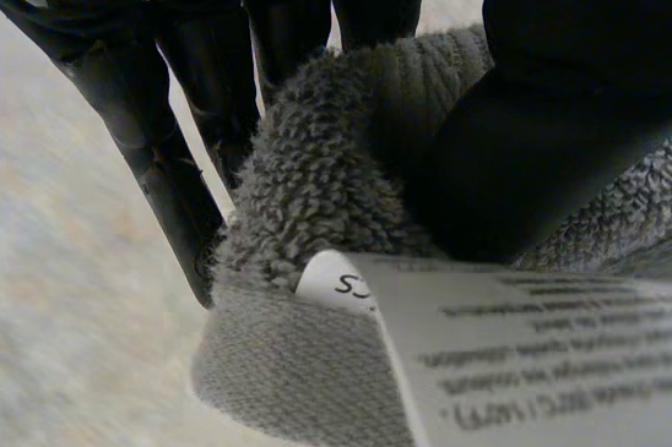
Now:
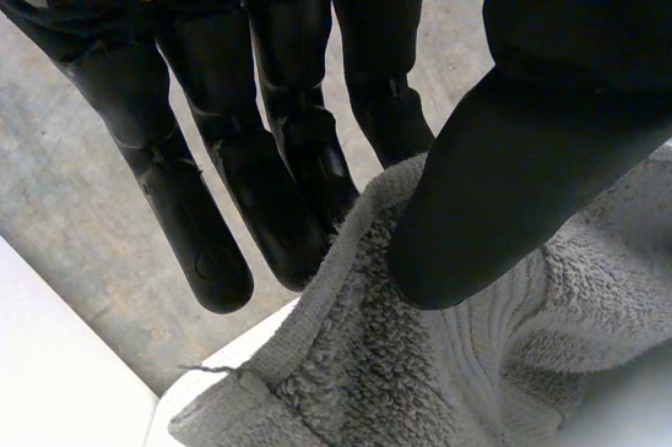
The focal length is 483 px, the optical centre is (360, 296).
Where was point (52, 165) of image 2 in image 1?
[35, 387]
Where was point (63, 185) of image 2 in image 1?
[45, 403]
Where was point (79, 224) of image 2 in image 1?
[60, 438]
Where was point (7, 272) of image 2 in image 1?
out of view
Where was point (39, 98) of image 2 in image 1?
[26, 329]
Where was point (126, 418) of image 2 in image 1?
out of view
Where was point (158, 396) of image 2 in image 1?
out of view
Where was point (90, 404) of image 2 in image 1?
out of view
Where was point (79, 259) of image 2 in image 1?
out of view
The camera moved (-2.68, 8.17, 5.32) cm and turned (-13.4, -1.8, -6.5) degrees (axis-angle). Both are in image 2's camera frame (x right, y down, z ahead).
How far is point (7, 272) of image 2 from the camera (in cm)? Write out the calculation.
Same point in image 1: out of view, so can't triangulate
Depth by eye: about 55.0 cm
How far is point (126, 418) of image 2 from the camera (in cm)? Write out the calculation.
Same point in image 1: out of view, so can't triangulate
Depth by eye: about 58.7 cm
